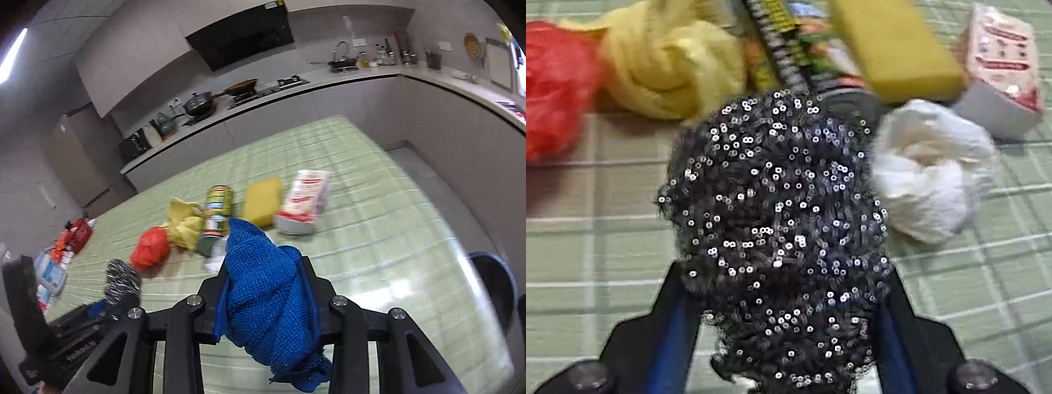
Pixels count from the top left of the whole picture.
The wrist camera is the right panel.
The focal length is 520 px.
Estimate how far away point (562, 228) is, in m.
0.21
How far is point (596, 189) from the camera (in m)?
0.23
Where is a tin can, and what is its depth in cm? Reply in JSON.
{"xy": [787, 34], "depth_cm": 25.6}
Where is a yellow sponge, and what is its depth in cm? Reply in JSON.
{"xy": [893, 47], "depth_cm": 30.7}
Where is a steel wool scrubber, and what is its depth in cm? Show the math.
Position in the image: (782, 230)
Endpoints: (686, 287), (889, 257)
Size in the image = √((889 − 686)² + (287 − 257)²) = 205 px
Actual size ≈ 4.1 cm
Distance = focal length × actual size / size in the image = 520 × 4.1 / 205 = 10.4 cm
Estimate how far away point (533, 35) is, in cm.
21.2
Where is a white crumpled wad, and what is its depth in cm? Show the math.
Position in the image: (931, 179)
Endpoints: (893, 231), (958, 115)
Size in the image = √((958 − 893)² + (231 − 115)²) = 133 px
Actual size ≈ 6.3 cm
Distance = focal length × actual size / size in the image = 520 × 6.3 / 133 = 24.6 cm
